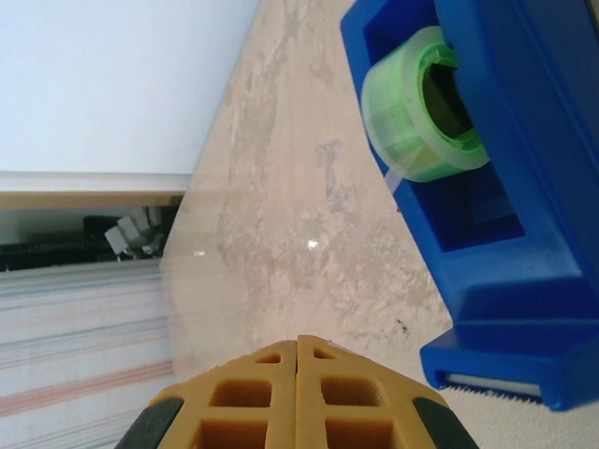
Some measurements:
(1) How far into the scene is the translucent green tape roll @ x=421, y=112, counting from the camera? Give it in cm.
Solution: That's 10.4 cm.
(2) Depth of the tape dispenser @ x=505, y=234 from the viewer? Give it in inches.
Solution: It's roughly 4.4 in from the lens.
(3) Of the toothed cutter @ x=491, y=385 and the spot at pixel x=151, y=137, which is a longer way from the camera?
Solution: The spot at pixel x=151, y=137, it's more distant.
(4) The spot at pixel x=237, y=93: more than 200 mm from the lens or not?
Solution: Yes
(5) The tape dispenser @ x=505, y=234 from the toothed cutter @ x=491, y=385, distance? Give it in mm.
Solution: The distance is about 44 mm.
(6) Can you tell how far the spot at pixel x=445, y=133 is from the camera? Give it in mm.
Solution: 108 mm or so.
